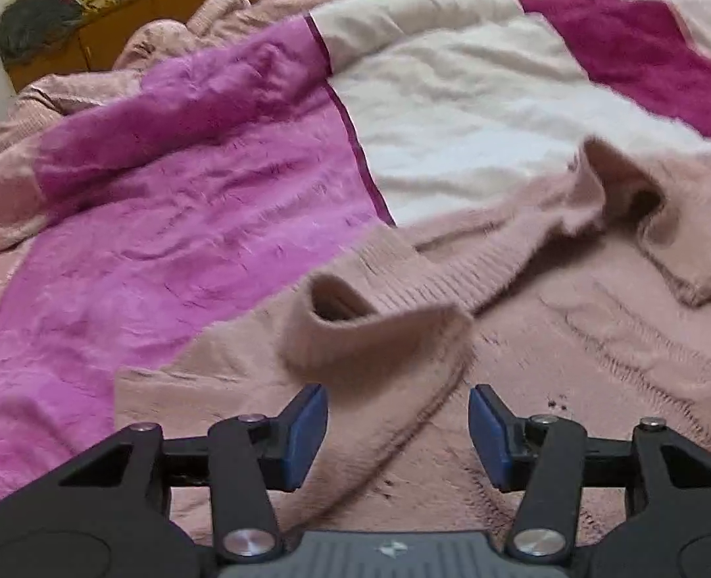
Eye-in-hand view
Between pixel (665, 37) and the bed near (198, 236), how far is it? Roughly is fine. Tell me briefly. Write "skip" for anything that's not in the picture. A string stretched from the bed near (198, 236) to pixel (665, 37) would measure 0.58 metres.
